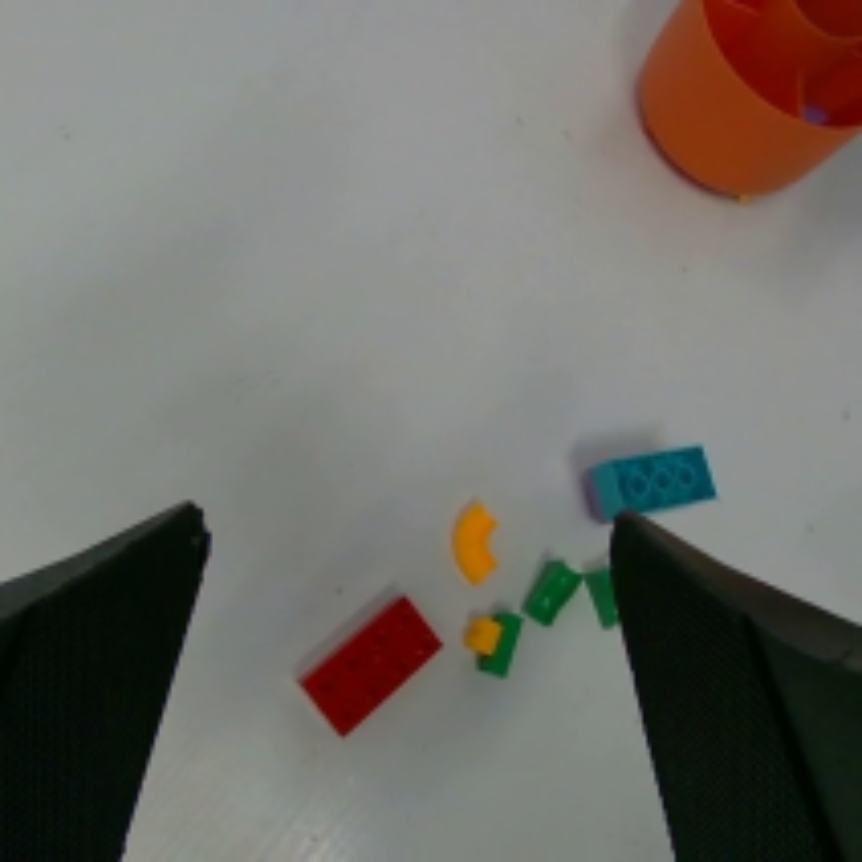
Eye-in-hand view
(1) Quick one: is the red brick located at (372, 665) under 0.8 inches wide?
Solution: no
